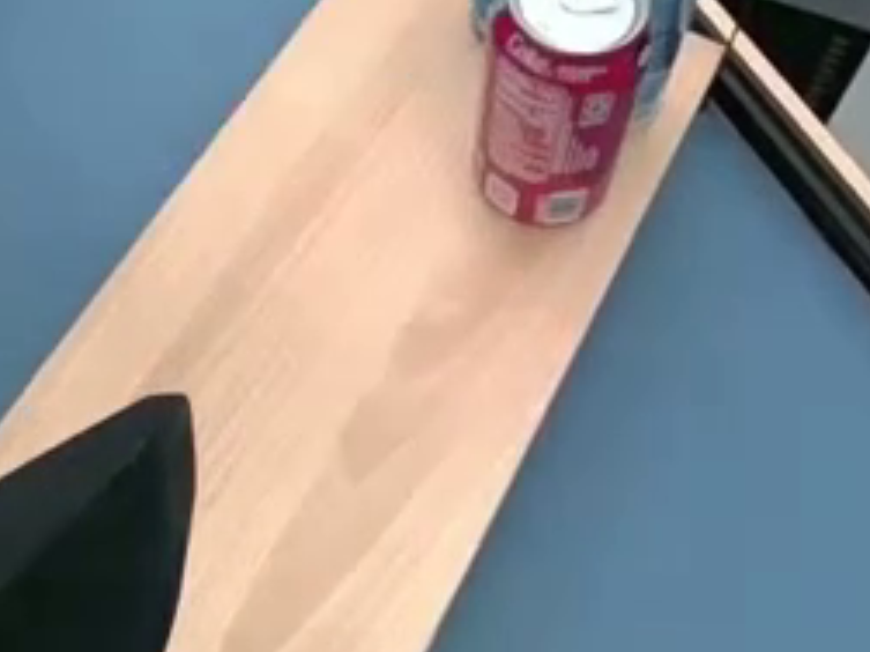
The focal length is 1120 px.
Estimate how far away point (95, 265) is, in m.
0.544
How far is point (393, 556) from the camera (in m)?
0.441
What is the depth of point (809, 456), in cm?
52.9
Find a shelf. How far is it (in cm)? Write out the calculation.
Position in the image: (365, 393)
Edge pixels: (144, 231), (537, 429)
Span in the image = sqrt((537 - 144)^2 + (429 - 231)^2) = 440 px
Physical span ≈ 19.6 cm
Distance = focal length * physical span / span in the image = 1120 * 19.6 / 440 = 49.9 cm
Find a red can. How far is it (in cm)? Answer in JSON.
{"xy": [559, 88], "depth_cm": 43.4}
